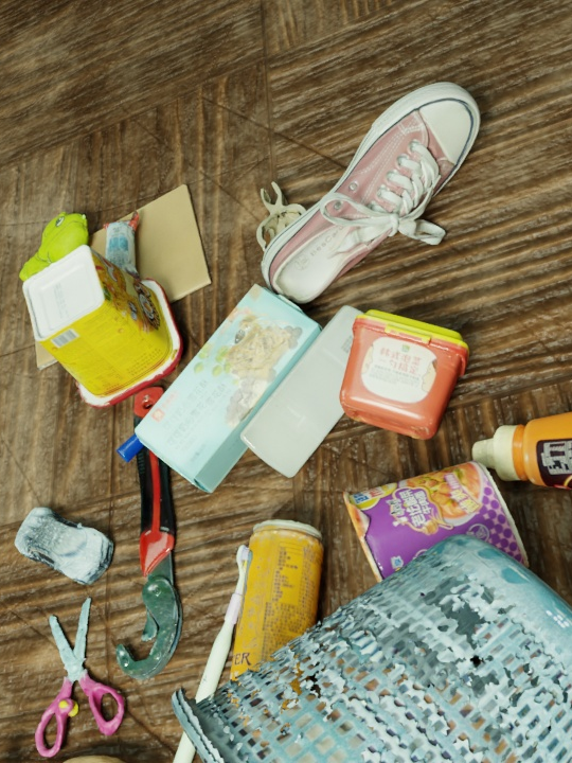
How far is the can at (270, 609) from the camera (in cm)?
72.1
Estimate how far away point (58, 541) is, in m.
0.857
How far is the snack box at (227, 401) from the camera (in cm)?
84.4
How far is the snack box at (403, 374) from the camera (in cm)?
75.8
